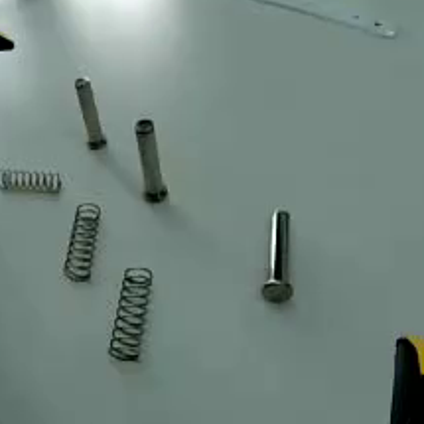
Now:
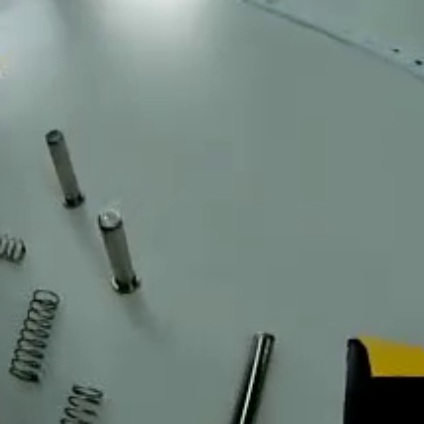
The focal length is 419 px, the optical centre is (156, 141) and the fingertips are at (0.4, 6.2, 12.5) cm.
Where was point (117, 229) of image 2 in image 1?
[150, 135]
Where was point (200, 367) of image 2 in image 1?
[231, 247]
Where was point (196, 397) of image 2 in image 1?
[231, 268]
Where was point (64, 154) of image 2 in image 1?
[90, 98]
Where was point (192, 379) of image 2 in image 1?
[225, 255]
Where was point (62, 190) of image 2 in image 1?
[87, 133]
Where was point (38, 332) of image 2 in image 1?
[83, 242]
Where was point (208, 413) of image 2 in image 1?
[244, 277]
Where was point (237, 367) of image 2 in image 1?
[262, 241]
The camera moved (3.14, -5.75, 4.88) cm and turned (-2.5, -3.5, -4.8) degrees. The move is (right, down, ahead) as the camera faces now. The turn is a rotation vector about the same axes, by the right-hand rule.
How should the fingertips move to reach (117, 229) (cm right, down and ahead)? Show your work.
In image 1: (150, 135)
Lens distortion: small
With the camera's turn undone = (150, 135) rotated by (2.5, 3.5, 4.8) degrees = (177, 117)
Disparity in y = 117 - 229 = -112 px
Pixels from centre = 117 - 141 = -24 px
Depth = (focal length * move down - pixels from centre * move ahead) / disparity = (419 * (-5.75) - (-24) * 4.88) / (-112) = (-2409.25 - (-117.12)) / (-112) = -2292.13 / (-112) = 20.5 cm
Right of the camera = (x - centre x) * depth / focal length = (117 - 156) * 20.5 / 419 = -1.9 cm
Down from the camera = (y - centre y) * depth / focal length = (229 - 141) * 20.5 / 419 = 4.3 cm
From the fingertips = (right, down, depth) - fingertips = (-1.9, 4.3, 20.5) - (0.4, 6.2, 12.5) = (-2.3, -1.9, 8.0) cm
Between the fingers? no
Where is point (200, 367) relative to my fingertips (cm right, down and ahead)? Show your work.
In image 1: (231, 247)
Lens distortion: too large to triangulate
Depth: about 18.8 cm
Right of the camera: about 2.2 cm
Down from the camera: about 11.4 cm
From the fingertips = (right, down, depth) - fingertips = (2.2, 11.4, 18.8) - (0.4, 6.2, 12.5) = (1.8, 5.2, 6.3) cm
Between the fingers? no
